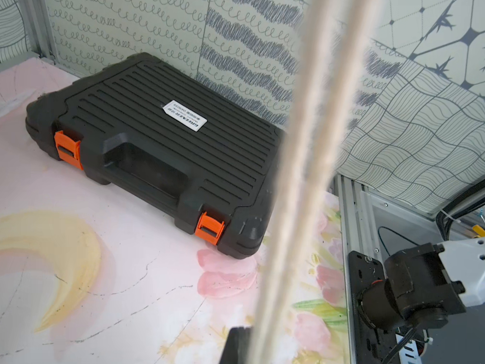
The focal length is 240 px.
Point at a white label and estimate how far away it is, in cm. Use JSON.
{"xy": [175, 110], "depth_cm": 42.2}
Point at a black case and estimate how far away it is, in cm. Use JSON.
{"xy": [207, 171], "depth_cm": 36.7}
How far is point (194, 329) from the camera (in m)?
0.31
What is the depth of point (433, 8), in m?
0.37
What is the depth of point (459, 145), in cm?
50.8
